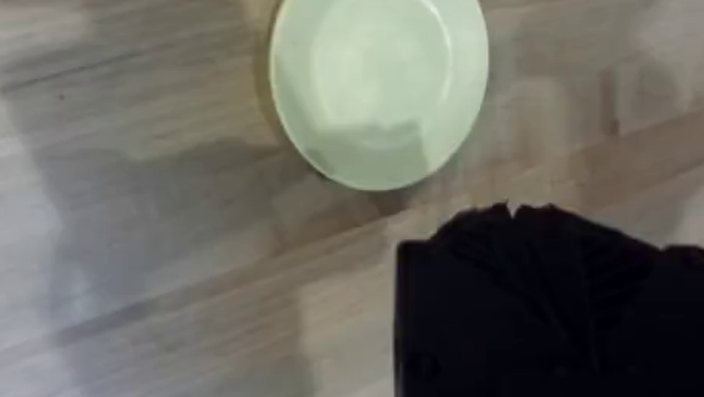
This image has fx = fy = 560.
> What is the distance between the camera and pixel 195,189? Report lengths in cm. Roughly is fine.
The camera is 24 cm from pixel 195,189.
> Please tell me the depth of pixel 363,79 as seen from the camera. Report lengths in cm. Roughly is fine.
It's about 26 cm away.
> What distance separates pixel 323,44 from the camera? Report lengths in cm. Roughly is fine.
The depth is 24 cm.
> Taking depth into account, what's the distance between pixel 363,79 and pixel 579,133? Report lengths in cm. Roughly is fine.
Straight line: 16 cm.
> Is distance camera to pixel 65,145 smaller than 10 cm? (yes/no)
No
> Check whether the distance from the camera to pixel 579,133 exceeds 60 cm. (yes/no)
No
